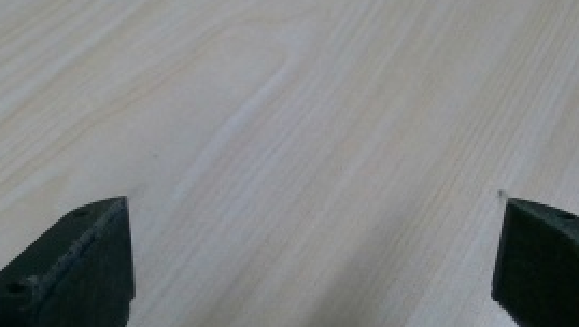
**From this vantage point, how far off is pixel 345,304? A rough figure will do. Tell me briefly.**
Estimated at 13 cm.

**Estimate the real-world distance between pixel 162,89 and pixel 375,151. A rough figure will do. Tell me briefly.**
8 cm or so.

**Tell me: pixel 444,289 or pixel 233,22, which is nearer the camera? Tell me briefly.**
Looks like pixel 444,289.

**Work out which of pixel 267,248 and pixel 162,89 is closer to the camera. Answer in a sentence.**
Pixel 267,248 is closer to the camera.

